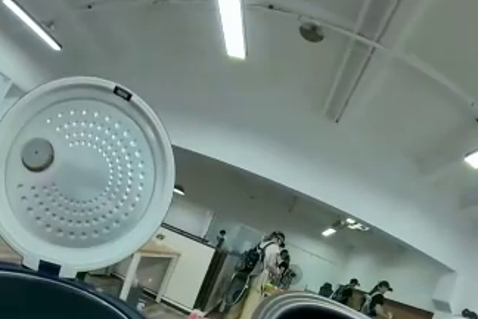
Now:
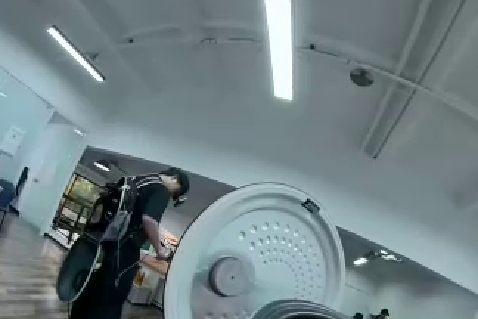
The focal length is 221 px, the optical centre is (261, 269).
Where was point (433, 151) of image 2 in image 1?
[394, 115]
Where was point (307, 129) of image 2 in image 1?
[267, 92]
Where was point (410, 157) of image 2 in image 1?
[372, 121]
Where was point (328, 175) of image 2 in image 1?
[287, 138]
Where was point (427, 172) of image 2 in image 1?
[389, 137]
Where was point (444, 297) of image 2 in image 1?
[411, 267]
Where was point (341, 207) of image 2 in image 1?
[300, 171]
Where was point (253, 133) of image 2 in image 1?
[211, 97]
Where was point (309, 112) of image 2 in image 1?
[264, 74]
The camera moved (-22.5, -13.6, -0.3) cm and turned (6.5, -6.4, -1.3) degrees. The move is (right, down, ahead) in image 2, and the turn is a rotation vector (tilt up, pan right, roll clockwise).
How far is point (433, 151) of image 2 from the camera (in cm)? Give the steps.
In image 1: (394, 115)
Lens distortion: too large to triangulate
Depth by eye ≈ 223.3 cm
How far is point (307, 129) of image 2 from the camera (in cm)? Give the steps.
In image 1: (267, 92)
Lens distortion: too large to triangulate
Depth by eye ≈ 296.3 cm
